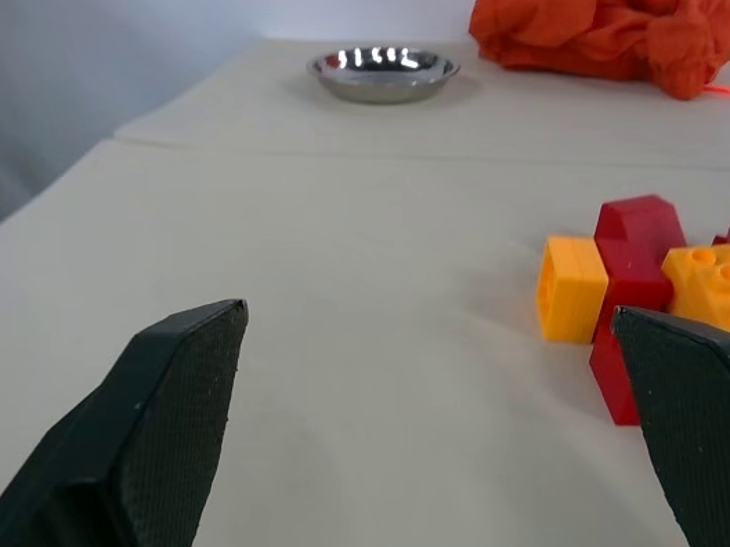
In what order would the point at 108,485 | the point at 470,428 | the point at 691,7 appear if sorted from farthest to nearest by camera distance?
the point at 691,7, the point at 470,428, the point at 108,485

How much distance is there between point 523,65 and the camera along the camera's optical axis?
55.3cm

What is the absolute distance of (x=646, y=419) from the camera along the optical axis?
87mm

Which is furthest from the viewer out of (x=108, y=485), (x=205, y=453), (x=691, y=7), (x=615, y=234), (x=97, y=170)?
(x=691, y=7)

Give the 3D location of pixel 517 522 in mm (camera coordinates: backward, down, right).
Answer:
(-137, 65, 39)

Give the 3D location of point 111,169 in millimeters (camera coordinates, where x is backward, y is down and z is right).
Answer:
(-359, -67, -162)

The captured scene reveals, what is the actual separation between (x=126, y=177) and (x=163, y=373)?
0.311 metres

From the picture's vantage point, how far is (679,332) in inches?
3.18

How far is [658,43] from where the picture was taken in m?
0.476

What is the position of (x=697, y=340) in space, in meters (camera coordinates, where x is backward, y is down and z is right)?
(-0.076, 0.010, 0.049)

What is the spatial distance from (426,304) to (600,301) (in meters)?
0.067

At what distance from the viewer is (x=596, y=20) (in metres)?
0.508

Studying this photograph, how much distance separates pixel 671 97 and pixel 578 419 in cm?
42.0

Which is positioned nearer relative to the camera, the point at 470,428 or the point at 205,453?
the point at 205,453

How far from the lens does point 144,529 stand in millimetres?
63

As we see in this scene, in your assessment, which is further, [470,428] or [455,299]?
[455,299]

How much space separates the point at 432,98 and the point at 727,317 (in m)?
0.353

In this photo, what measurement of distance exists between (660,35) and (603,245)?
1.224ft

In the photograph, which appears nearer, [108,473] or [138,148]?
[108,473]

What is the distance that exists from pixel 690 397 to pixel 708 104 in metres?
0.484

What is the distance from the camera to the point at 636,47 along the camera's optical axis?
0.498 metres

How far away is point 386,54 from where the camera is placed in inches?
23.26

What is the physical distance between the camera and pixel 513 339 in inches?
8.00
